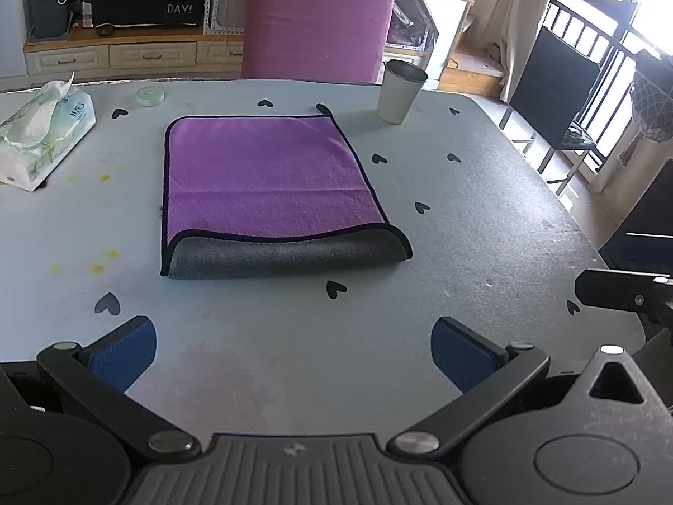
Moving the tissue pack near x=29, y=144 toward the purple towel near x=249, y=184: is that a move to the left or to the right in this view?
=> Right.
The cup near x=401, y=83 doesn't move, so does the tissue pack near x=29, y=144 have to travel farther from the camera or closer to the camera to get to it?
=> Farther.
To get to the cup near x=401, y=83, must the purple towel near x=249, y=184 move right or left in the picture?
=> Right.
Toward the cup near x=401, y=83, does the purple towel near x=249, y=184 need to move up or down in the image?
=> Up.
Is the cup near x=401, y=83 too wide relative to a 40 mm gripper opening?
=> Yes.
